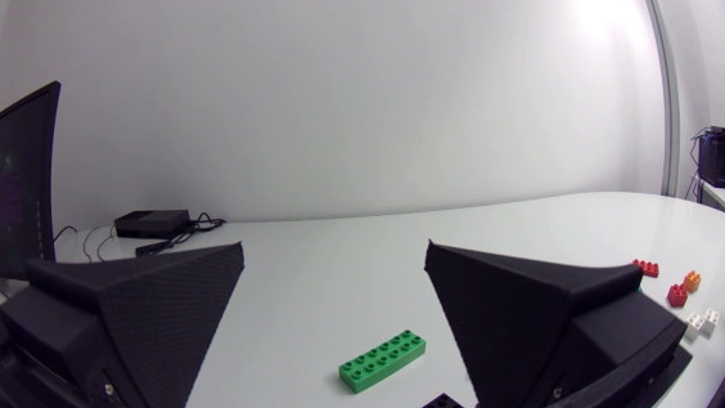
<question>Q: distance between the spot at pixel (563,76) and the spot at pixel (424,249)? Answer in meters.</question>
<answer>Just about 0.73m.</answer>
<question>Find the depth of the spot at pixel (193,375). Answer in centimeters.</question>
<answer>The depth is 7cm.</answer>
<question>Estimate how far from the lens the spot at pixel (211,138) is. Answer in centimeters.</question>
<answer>Somewhere near 74cm.</answer>
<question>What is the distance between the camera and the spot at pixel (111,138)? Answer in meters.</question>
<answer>0.72m, roughly.</answer>
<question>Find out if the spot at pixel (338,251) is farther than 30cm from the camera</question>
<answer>Yes</answer>
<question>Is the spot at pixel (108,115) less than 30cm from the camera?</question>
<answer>No</answer>
